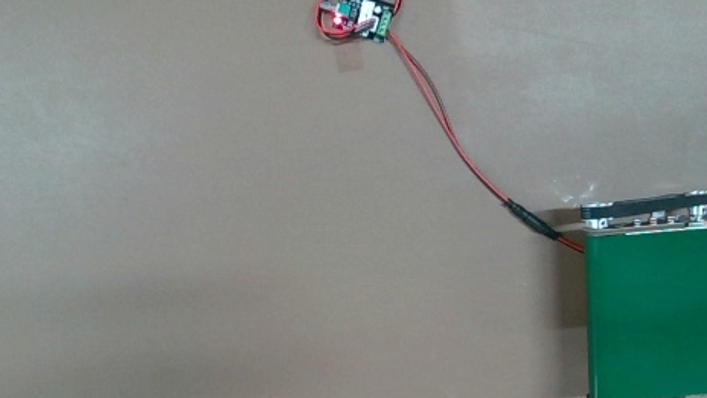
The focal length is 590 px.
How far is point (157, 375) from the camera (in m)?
0.592
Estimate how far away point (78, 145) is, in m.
0.559
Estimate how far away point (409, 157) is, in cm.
55.5
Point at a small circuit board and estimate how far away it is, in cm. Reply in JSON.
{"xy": [360, 11], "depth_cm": 52.7}
